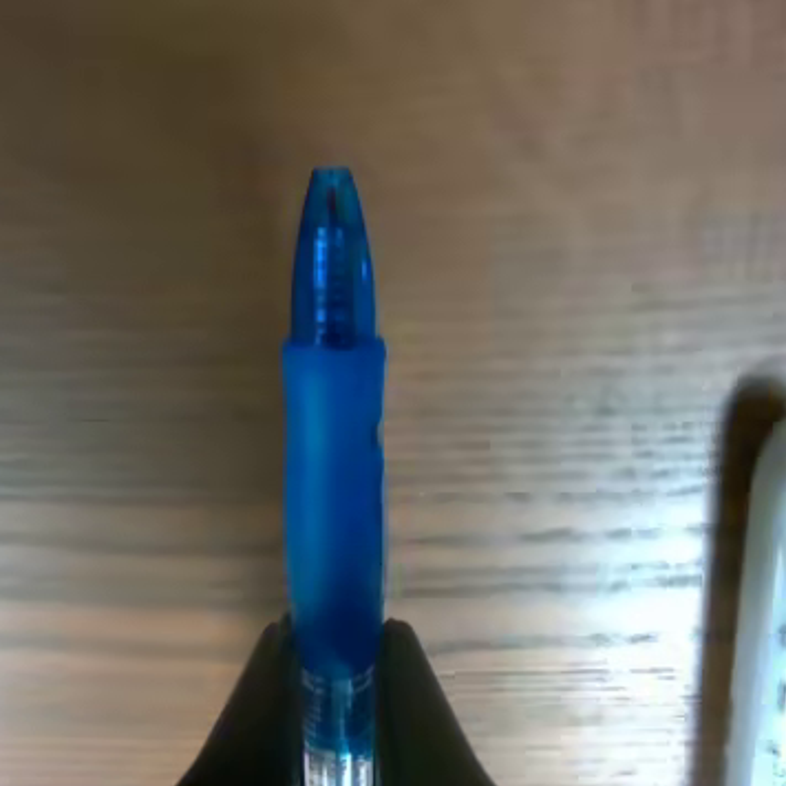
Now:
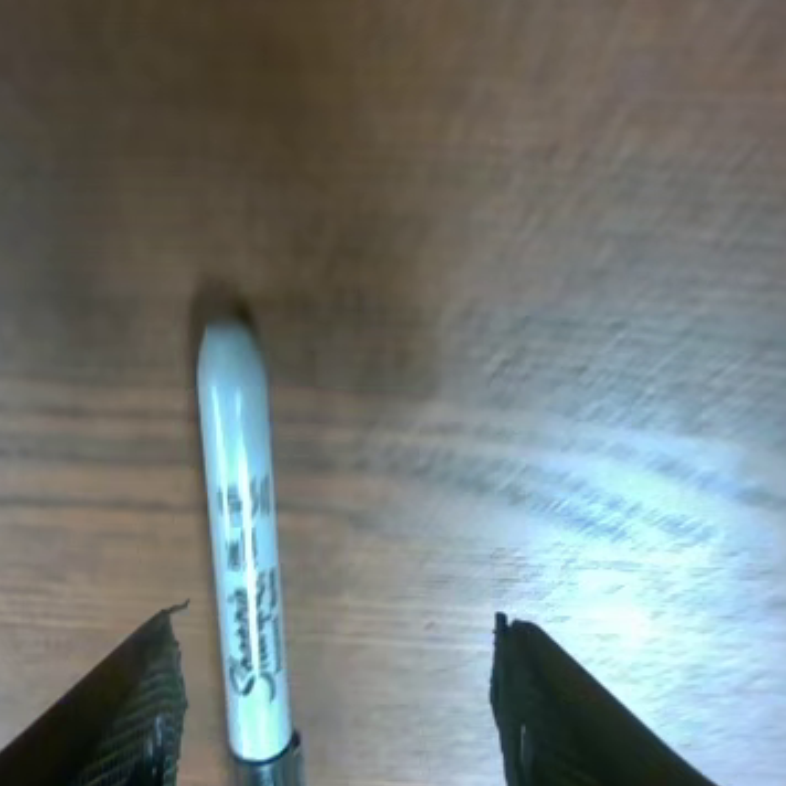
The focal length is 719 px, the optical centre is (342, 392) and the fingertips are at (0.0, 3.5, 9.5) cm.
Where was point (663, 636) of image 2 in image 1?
out of view
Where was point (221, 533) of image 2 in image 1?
[772, 671]
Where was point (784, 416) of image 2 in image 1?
out of view
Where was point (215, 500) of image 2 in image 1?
[773, 635]
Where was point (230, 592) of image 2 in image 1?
[770, 741]
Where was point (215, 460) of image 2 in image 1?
[785, 593]
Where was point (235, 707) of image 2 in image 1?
out of view
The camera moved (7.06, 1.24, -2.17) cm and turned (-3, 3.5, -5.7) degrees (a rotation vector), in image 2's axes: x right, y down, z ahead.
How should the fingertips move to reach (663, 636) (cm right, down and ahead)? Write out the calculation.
In image 1: out of view, so can't triangulate
Estimated depth: about 13.9 cm
Right of the camera = (x - centre x) * depth / focal length = (663 - 342) * 13.9 / 719 = 6.2 cm
Down from the camera = (y - centre y) * depth / focal length = (636 - 392) * 13.9 / 719 = 4.7 cm
Offset = (right, down, depth) - fingertips = (6.2, 4.7, 13.9) - (0.0, 3.5, 9.5) = (6.2, 1.2, 4.4) cm
Between the fingers? no
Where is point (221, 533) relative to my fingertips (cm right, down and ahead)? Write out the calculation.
In image 1: (772, 671)
Lens distortion: small
Corrected for the turn = (772, 671) rotated by (3, -3.5, 5.7) degrees = (681, 657)
Disparity in x = 681 - 221 = 460 px
Pixels from centre = 681 - 342 = 339 px
Depth = (focal length * move right - pixels from centre * move ahead) / disparity = (719 * 7.06 - 339 * (-2.17)) / 460 = (5076.14 - (-735.63)) / 460 = 5811.77 / 460 = 12.6 cm
Right of the camera = (x - centre x) * depth / focal length = (221 - 342) * 12.6 / 719 = -2.1 cm
Down from the camera = (y - centre y) * depth / focal length = (533 - 392) * 12.6 / 719 = 2.5 cm
Offset = (right, down, depth) - fingertips = (-2.1, 2.5, 12.6) - (0.0, 3.5, 9.5) = (-2.1, -1.0, 3.1) cm
Between the fingers? no
